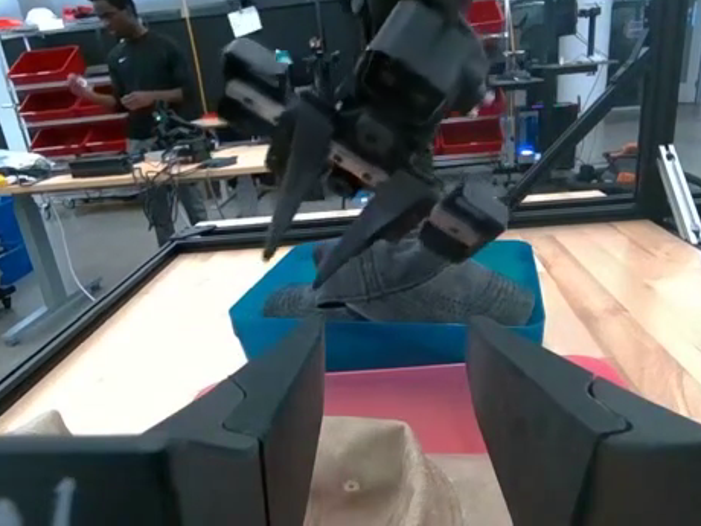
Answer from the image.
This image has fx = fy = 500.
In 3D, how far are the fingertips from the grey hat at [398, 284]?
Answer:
~11 in.
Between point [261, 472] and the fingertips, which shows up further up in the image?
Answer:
The fingertips.
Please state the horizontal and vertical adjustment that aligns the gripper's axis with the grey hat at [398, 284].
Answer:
Right: 1 in, down: 4 in.
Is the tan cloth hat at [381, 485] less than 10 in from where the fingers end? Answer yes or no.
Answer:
Yes.
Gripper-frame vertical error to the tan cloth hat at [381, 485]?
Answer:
Down: 5 in.
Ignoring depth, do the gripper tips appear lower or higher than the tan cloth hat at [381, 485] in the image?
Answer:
Higher.
